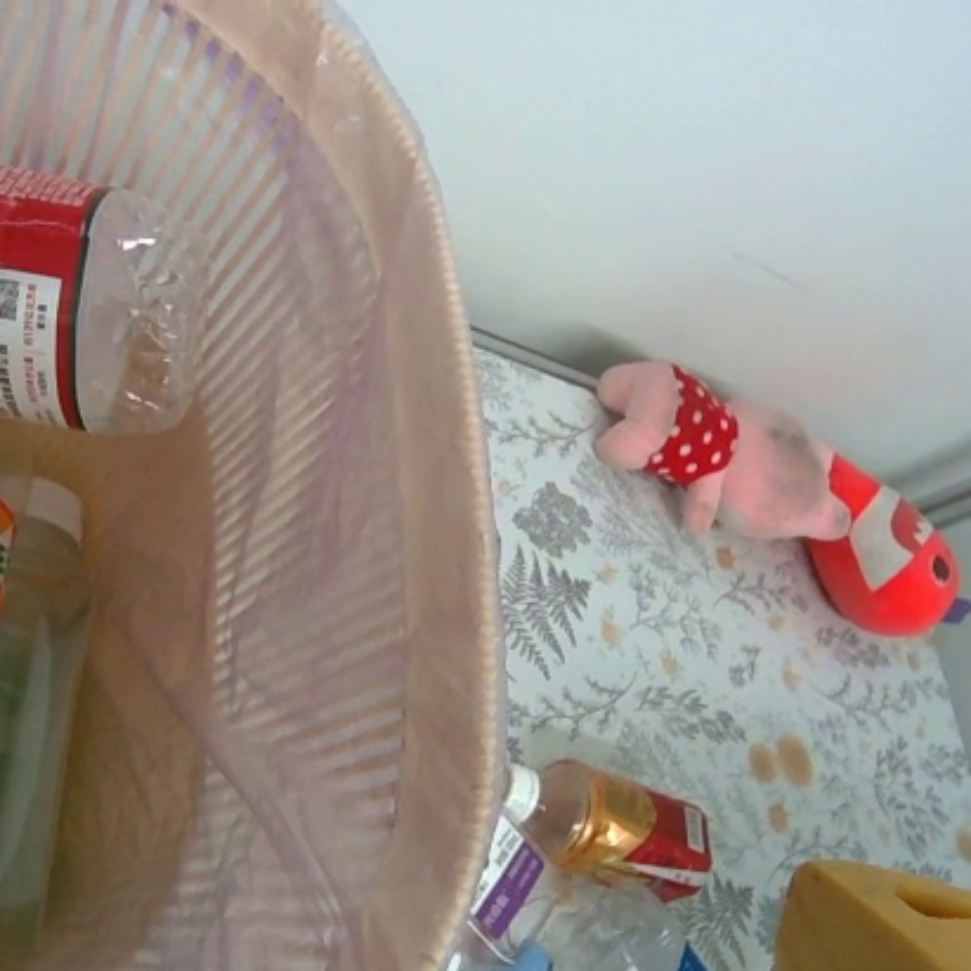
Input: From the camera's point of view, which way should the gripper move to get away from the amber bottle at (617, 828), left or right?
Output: left
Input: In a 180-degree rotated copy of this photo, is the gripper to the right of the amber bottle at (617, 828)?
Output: yes
